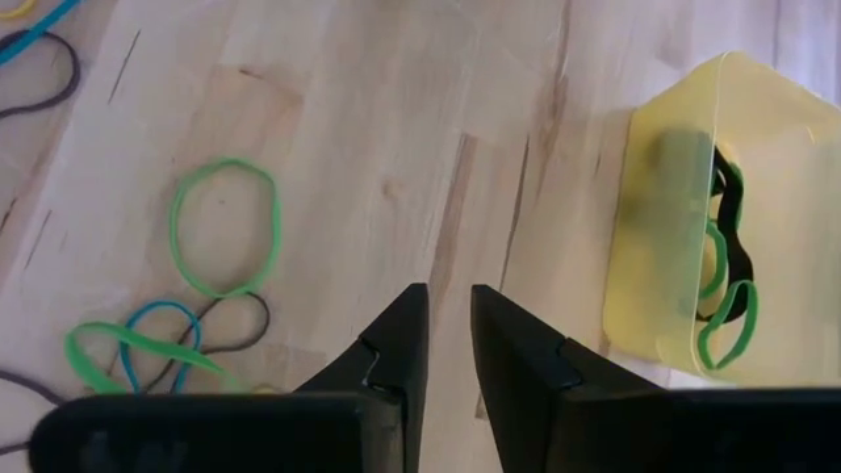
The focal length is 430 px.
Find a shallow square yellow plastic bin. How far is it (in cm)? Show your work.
Position in the image: (733, 111)
Edge pixels: (722, 55), (722, 379)
Size in the image = 379 - 55 = 324 px
Physical size: about 20.7 cm
Distance = focal length * physical size / size in the image = 430 * 20.7 / 324 = 27.5 cm
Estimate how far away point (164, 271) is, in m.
0.19
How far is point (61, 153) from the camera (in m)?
0.18
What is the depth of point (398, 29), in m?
0.24
